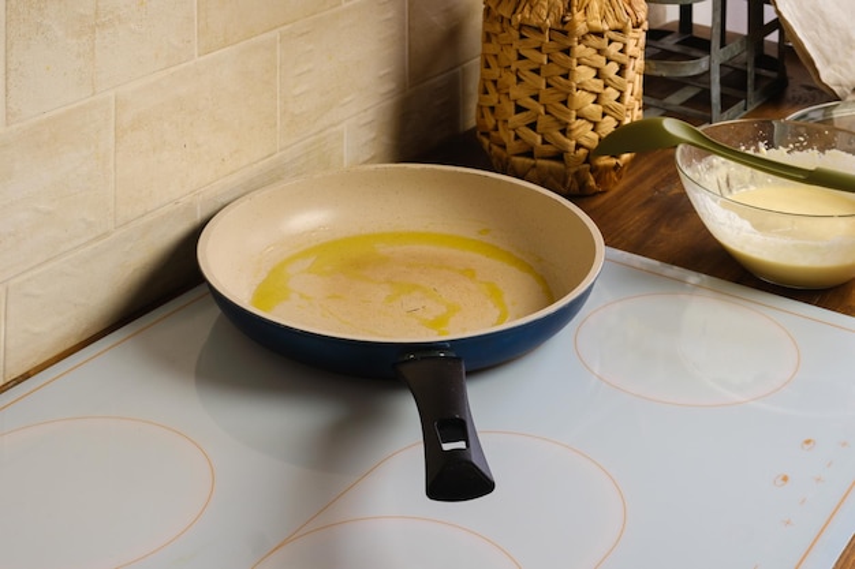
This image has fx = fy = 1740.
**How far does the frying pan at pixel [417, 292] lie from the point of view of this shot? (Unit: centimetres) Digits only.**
114.5

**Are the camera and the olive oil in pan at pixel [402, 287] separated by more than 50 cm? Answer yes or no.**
yes

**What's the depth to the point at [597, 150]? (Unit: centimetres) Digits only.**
125.7

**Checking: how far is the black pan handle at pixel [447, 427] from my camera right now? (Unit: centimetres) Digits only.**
96.5

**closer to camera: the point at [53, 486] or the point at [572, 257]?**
point at [53, 486]

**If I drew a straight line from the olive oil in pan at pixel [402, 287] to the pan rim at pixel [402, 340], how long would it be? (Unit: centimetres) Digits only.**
13.6

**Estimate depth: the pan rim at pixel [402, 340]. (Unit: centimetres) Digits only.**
101.8

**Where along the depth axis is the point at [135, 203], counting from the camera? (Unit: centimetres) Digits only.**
111.1

